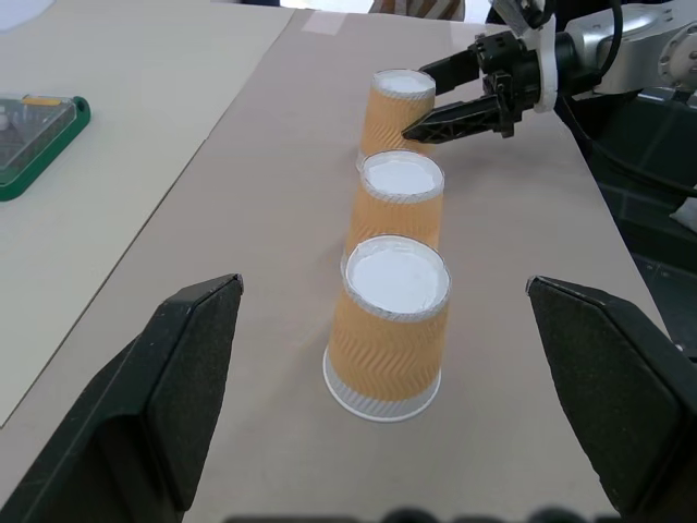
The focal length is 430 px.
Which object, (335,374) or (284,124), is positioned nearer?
(335,374)

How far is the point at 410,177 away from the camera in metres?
0.256

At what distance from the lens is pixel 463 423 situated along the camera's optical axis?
0.772 feet

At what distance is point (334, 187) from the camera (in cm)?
38.2

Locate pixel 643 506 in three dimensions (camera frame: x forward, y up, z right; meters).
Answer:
(0.066, -0.038, 0.046)

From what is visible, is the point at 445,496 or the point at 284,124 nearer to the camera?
the point at 445,496

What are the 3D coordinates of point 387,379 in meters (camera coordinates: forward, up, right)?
(0.209, -0.058, 0.018)

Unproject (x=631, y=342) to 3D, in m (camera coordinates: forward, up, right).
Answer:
(0.069, -0.013, 0.046)

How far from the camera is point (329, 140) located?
44.0 centimetres

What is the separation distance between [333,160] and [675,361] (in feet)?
1.218

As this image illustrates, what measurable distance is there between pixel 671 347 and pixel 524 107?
33.0cm

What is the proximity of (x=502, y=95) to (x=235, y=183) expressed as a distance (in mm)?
235

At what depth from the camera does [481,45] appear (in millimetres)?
361

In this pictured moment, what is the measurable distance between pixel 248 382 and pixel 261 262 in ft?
0.323

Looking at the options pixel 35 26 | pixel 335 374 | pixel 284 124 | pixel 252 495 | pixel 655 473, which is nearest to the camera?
pixel 655 473

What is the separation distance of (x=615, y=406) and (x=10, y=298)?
0.345 metres

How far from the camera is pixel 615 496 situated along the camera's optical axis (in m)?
0.072

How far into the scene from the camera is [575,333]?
84 millimetres

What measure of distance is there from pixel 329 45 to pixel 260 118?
0.765 feet

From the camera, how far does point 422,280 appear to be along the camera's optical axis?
197mm

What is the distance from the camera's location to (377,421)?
0.767ft

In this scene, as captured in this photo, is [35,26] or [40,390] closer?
[40,390]

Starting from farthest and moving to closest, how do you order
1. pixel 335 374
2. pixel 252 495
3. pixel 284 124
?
pixel 284 124
pixel 335 374
pixel 252 495
